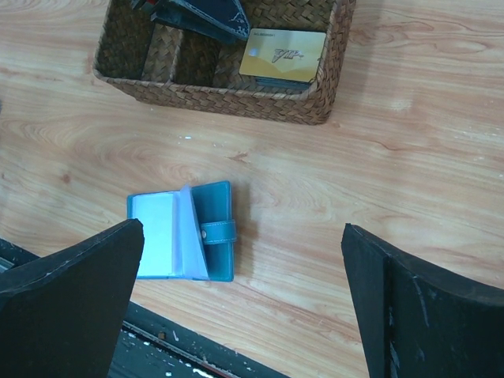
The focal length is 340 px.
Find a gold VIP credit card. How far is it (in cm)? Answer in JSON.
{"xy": [281, 54], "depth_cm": 35.8}
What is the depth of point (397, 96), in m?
0.34
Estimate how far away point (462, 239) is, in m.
0.30
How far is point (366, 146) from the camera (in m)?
0.34
